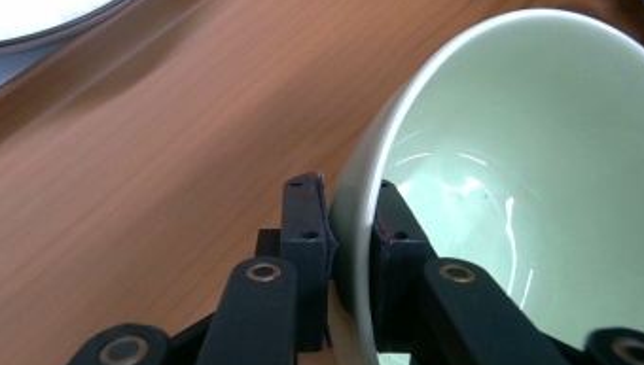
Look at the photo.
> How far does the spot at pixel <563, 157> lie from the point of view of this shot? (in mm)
135 mm
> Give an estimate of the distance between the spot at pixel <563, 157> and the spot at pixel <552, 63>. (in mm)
39 mm
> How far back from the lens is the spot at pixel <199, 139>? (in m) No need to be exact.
0.14 m
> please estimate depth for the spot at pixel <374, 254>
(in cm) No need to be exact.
8 cm
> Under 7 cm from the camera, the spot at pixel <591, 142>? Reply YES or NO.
NO
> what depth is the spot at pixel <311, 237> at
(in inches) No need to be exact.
3 in
